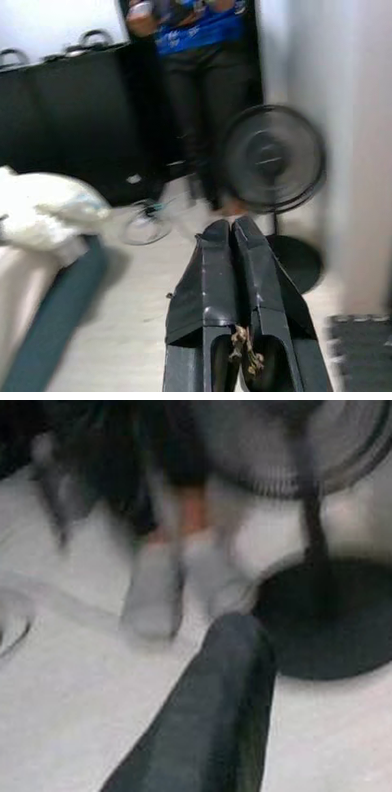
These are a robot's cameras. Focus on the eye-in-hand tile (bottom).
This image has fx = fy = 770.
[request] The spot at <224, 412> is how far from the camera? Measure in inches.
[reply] approx. 42 inches
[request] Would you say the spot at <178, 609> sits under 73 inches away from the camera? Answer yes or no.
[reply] yes
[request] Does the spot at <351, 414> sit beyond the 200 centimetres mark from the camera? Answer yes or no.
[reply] no
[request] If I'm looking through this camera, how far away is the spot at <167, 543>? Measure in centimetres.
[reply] approx. 153 centimetres
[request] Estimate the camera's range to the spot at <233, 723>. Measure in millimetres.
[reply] approx. 82 millimetres
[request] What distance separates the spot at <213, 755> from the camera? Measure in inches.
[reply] approx. 3 inches
